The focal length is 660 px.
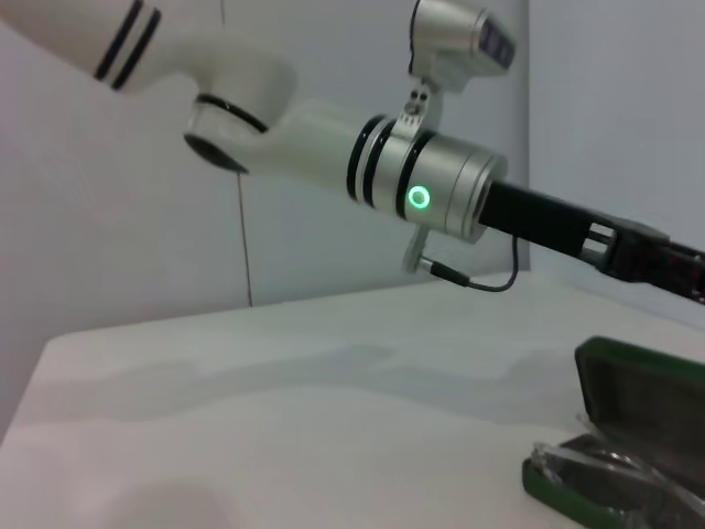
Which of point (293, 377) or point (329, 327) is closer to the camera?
point (293, 377)

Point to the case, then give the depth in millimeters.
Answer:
[629, 385], 369 millimeters

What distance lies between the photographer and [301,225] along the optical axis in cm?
83.1

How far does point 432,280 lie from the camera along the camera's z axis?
907 mm

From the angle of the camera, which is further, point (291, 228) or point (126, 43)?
point (291, 228)

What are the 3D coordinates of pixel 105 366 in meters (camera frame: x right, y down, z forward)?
(-0.240, 0.095, 0.633)

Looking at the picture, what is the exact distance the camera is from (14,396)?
0.77 meters

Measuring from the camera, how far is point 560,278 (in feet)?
2.83

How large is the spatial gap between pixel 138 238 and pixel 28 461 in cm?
36.8

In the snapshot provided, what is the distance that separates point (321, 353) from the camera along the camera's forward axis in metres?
0.64

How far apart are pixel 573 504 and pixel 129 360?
448mm

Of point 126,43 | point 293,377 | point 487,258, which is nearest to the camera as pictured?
point 126,43

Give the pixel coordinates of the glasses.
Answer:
[599, 462]

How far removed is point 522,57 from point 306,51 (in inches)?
11.11

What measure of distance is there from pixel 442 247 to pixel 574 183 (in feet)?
0.62

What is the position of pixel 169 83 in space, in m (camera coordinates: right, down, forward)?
(-0.213, -0.204, 0.749)

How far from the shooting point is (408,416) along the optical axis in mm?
477

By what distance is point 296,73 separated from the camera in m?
0.79

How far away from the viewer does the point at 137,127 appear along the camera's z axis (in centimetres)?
74.9
